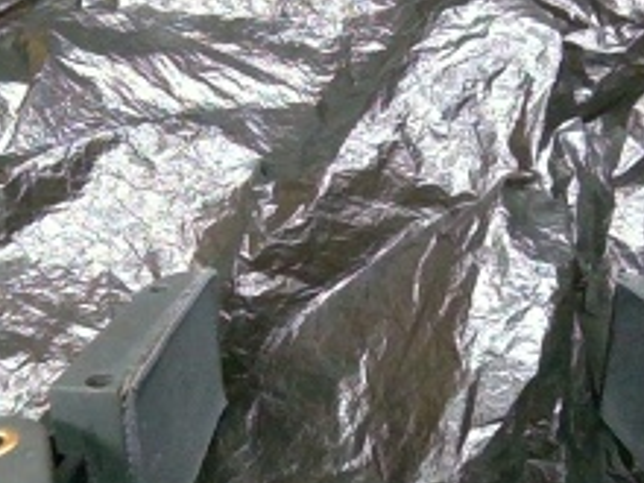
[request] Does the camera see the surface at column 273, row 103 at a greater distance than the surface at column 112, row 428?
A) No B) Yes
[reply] B) Yes
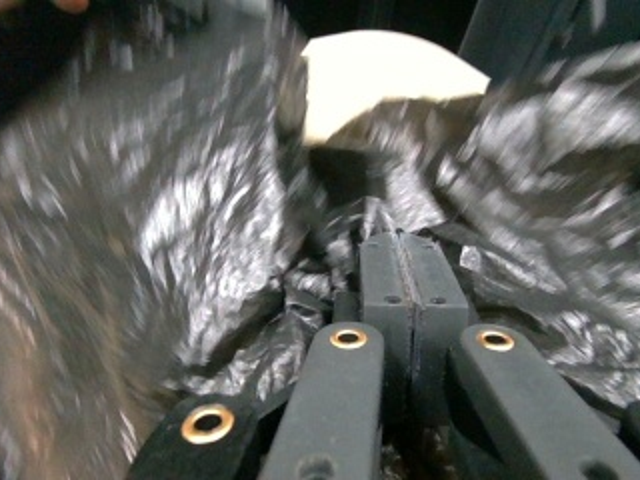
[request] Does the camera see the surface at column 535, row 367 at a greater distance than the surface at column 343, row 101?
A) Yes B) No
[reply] B) No
